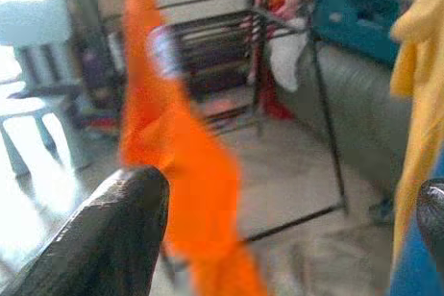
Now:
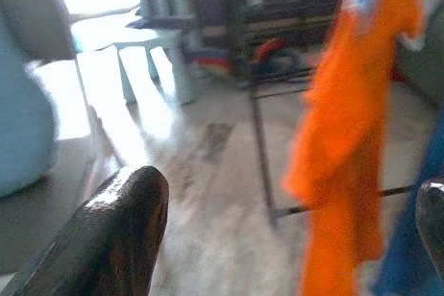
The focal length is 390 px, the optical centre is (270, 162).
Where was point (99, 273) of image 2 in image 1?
on the gripper
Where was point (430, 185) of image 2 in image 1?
on the gripper
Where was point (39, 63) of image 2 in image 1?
out of view
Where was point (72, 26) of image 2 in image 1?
out of view
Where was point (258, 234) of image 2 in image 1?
[158, 293]
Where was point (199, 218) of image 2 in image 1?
hidden
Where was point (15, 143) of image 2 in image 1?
out of view
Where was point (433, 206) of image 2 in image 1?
on the gripper
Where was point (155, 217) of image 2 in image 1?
on the gripper
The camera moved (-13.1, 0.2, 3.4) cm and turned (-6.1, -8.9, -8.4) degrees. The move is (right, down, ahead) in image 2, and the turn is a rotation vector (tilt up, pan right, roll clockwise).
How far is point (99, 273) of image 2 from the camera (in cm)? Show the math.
Match in image 1: it moves with the camera, so can't triangulate
Depth ≈ 6.2 cm
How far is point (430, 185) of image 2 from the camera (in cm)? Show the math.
Match in image 1: it moves with the camera, so can't triangulate
Depth ≈ 9.3 cm
